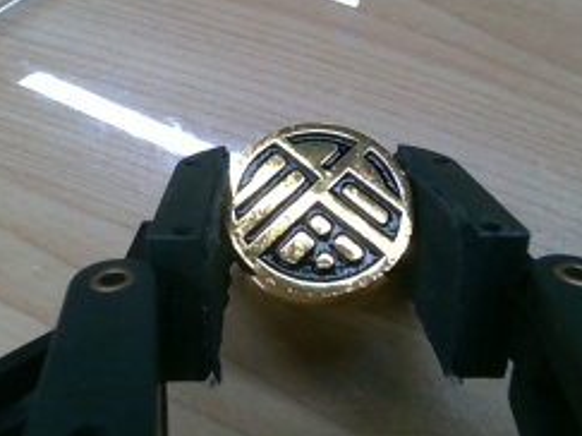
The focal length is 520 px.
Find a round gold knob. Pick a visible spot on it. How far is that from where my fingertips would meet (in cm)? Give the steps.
Where the fingertips would meet: pixel (308, 181), depth ≈ 11.2 cm
Round gold knob: pixel (319, 219), depth ≈ 8.6 cm
Ahead = object depth − fingertip depth = 8.6 − 11.2 = -2.6 cm
Right of the fingertips ≈ 0.0 cm
Down from the fingertips ≈ 0.5 cm
Straight-line distance = √(ahead² + right² + down²) = √((-2.6)² + 0.0² + 0.5²) = 2.6 cm
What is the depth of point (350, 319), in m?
0.107
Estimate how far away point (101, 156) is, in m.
0.131
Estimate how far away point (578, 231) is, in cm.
11.5
